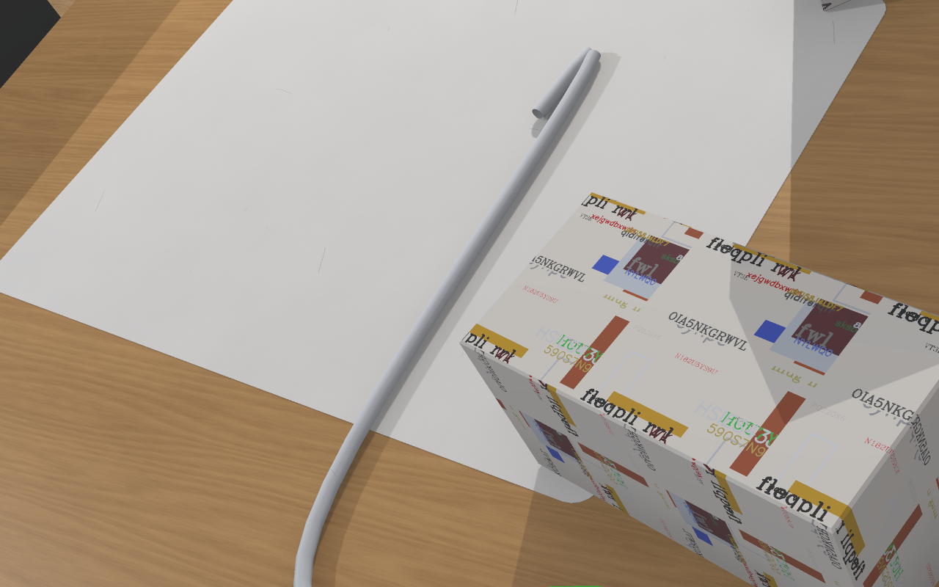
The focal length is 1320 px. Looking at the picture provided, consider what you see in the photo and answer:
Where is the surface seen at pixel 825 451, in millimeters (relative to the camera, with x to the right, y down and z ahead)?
(86, 38, 321)

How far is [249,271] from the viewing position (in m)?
0.572

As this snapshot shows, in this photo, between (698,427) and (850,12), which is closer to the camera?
(698,427)

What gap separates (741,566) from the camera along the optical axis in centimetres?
37.5

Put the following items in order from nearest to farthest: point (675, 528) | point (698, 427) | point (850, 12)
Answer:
point (698, 427)
point (675, 528)
point (850, 12)

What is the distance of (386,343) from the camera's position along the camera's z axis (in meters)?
0.509

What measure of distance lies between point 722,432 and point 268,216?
307 millimetres

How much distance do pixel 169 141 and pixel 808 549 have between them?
43.6 cm

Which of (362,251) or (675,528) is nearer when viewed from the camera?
(675,528)

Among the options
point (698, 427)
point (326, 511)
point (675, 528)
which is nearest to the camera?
point (698, 427)

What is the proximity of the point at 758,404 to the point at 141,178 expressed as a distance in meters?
0.404

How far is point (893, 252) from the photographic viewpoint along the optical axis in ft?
1.444

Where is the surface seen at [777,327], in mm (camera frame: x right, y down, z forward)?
(82, 9, 351)

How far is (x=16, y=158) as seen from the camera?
2.360 ft

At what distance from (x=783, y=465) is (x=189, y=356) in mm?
300

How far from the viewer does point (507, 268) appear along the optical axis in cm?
50.9

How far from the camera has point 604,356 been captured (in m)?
0.369

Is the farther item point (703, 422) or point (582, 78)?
point (582, 78)

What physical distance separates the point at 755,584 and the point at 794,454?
70 mm

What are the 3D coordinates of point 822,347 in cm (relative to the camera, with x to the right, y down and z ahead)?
(9.1, 1.4, 34.1)

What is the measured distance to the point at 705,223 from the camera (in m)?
0.482

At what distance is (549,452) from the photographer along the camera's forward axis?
0.421m

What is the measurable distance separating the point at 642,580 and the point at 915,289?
13.0 cm
